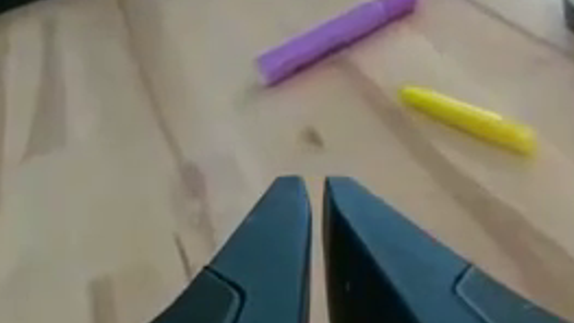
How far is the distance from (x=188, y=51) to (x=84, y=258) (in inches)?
7.75

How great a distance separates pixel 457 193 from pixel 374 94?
0.096 metres

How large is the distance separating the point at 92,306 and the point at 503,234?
0.177m

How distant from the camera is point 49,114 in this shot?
468 mm

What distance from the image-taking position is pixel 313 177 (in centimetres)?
35.1

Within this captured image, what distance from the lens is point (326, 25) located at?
43.9 cm

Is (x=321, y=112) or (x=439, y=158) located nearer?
(x=439, y=158)

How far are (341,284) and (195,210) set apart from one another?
264 millimetres

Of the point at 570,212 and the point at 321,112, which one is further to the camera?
the point at 321,112

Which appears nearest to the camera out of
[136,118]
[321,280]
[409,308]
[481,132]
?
[409,308]

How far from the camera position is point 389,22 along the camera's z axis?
1.500ft

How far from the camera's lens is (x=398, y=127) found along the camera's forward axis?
0.368m

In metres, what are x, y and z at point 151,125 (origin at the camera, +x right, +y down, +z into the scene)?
(-0.082, -0.022, 0.427)

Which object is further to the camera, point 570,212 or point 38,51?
point 38,51

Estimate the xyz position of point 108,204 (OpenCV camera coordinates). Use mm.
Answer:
(-94, 22, 374)

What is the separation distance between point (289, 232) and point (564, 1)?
0.372 metres

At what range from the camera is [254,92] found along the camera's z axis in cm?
43.0

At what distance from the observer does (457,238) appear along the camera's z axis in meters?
0.300

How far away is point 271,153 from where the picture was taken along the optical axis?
1.235 feet

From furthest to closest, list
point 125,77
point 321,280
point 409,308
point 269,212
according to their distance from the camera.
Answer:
point 125,77
point 321,280
point 269,212
point 409,308

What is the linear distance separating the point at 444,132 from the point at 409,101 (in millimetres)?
31

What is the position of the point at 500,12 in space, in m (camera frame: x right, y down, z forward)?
(0.131, -0.093, 0.437)

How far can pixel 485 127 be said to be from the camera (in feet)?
1.113
